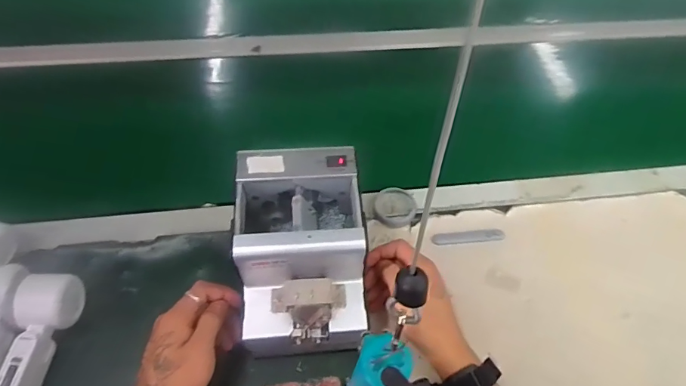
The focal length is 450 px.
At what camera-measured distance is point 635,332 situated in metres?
0.512

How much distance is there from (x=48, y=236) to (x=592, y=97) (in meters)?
1.440

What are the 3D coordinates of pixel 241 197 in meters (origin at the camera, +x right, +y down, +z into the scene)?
(-0.099, 0.005, 0.453)

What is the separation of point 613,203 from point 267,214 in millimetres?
471

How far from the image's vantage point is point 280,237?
0.424 meters

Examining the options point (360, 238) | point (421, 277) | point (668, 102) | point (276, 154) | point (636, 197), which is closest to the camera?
point (421, 277)

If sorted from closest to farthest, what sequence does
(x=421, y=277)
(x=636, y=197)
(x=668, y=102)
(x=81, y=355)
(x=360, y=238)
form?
(x=421, y=277), (x=360, y=238), (x=81, y=355), (x=636, y=197), (x=668, y=102)

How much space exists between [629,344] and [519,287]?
0.444 feet

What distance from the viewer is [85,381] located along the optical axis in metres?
0.520

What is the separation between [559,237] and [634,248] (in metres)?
0.100

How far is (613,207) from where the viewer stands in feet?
1.993

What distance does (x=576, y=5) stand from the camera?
165.5 cm

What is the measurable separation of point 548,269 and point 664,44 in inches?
40.38

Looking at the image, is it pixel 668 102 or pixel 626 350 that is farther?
pixel 668 102

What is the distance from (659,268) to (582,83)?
1010 millimetres

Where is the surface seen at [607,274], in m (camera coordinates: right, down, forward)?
(0.332, 0.103, 0.548)

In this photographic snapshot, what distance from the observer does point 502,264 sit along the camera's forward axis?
56.4 cm

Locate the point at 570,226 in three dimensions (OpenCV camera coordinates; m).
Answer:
(0.299, 0.044, 0.578)

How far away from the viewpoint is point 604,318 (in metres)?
0.520

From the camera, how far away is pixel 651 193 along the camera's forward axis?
24.57 inches

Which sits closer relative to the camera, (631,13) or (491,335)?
(491,335)

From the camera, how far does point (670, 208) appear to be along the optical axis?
60.8 cm

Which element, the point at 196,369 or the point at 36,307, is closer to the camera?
the point at 196,369
